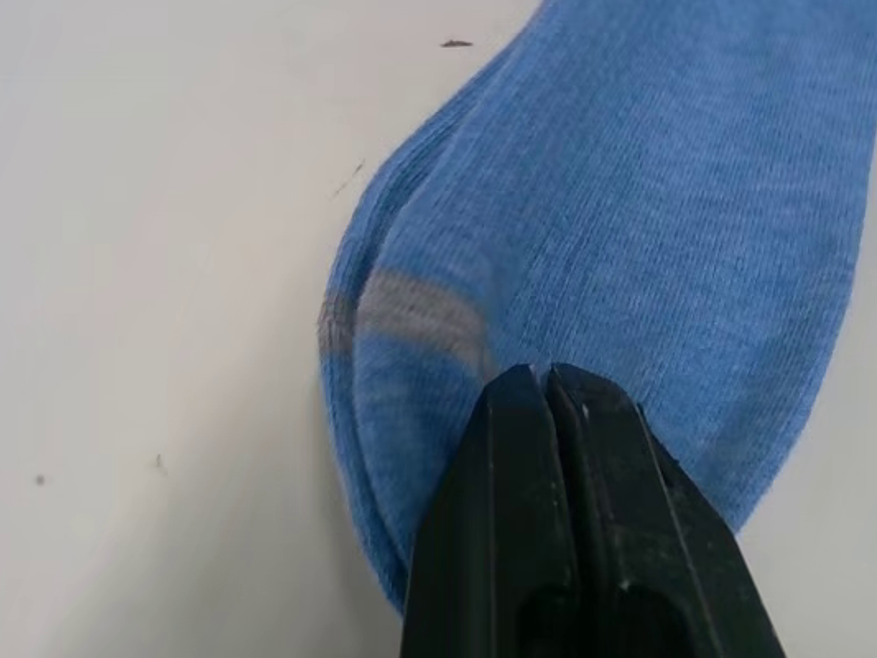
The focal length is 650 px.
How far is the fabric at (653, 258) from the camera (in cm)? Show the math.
Actual size ≈ 8.4 cm
Edges: (383, 169), (839, 320)
Size in pixels = sqrt((839 - 383)^2 + (320 - 169)^2) = 480 px
Depth = focal length * actual size / size in pixels = 650 * 8.4 / 480 = 11.4 cm
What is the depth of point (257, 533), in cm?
10.8
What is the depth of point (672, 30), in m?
0.139
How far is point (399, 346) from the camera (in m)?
0.087
